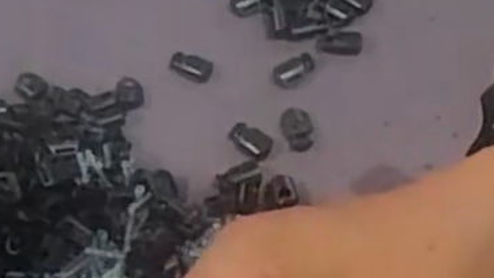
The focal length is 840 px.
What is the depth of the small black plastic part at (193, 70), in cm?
42.4
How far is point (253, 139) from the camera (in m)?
0.396
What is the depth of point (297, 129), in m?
0.398
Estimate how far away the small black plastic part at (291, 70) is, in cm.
41.9
